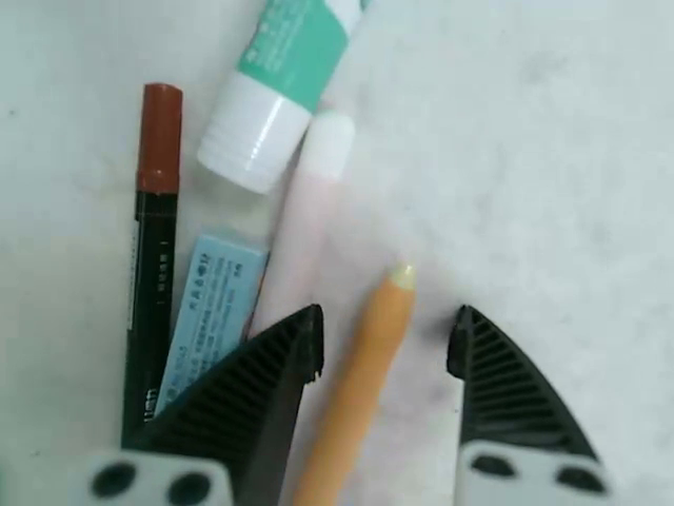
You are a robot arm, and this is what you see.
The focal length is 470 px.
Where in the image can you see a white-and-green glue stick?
column 274, row 94
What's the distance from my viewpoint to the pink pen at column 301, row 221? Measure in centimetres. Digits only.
13.3
